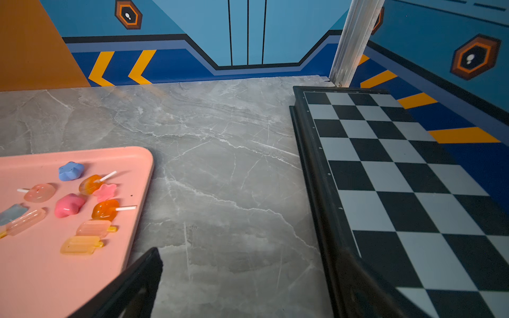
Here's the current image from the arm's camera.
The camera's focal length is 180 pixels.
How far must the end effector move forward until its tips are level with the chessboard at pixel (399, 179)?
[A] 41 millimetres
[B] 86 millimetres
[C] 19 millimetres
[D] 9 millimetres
[B] 86 millimetres
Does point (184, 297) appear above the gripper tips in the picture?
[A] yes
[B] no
[B] no
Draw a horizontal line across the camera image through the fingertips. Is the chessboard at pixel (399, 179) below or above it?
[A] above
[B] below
[A] above
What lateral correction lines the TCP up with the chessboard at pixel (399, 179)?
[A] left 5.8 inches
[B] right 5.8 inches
[B] right 5.8 inches
